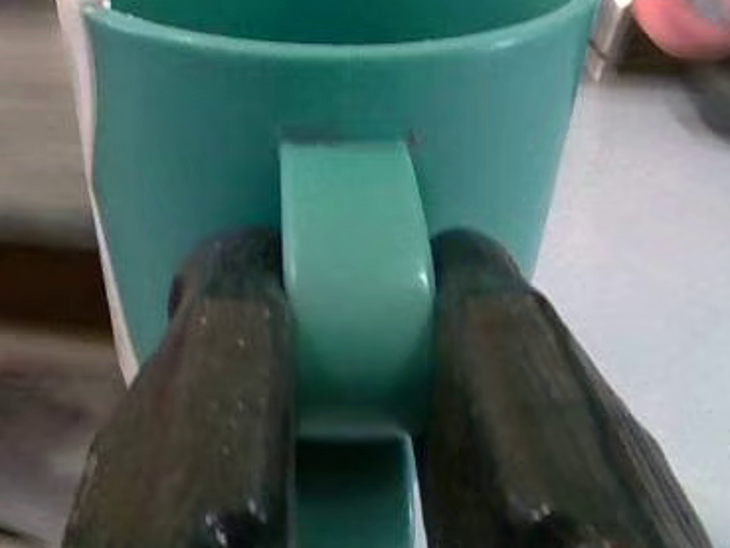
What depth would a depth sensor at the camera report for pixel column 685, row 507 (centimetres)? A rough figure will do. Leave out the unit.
7
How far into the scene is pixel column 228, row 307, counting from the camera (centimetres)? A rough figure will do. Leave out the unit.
7
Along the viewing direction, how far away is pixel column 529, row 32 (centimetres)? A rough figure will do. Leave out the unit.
9
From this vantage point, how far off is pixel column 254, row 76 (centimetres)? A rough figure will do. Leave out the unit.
9
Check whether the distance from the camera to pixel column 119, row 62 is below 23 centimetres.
yes
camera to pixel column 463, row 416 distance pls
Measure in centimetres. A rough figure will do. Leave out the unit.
7
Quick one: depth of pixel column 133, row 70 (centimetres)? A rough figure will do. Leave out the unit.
9
